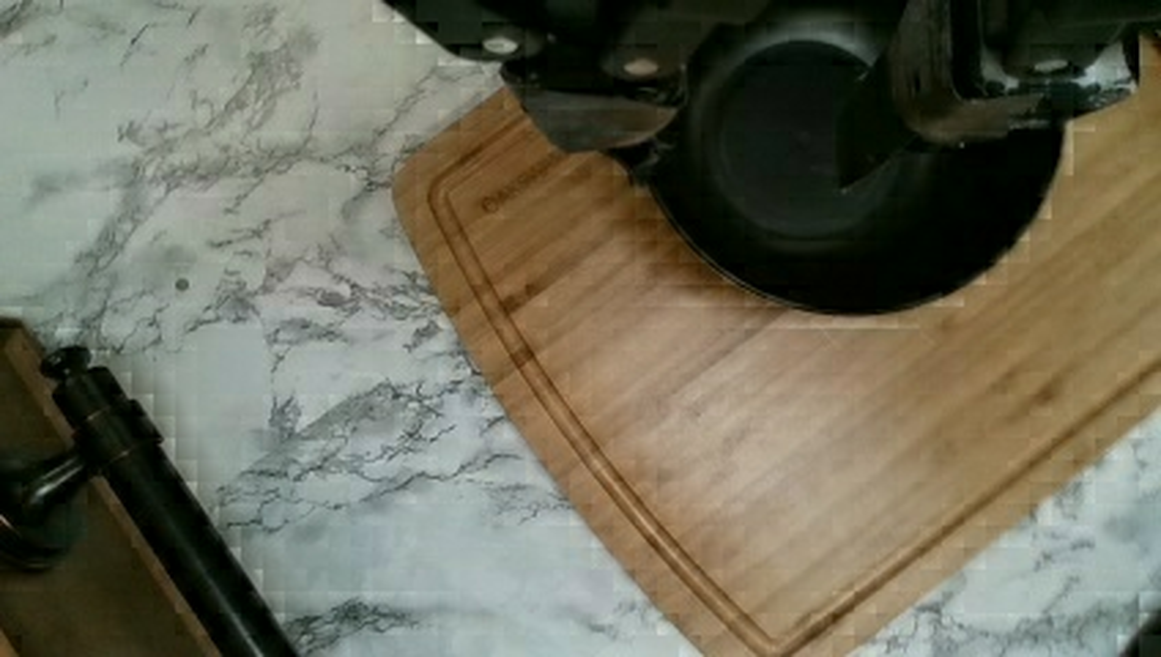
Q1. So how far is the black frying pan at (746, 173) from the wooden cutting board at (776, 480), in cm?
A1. Approximately 13.7 cm

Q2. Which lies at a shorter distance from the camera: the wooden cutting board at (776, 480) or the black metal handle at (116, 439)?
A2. The black metal handle

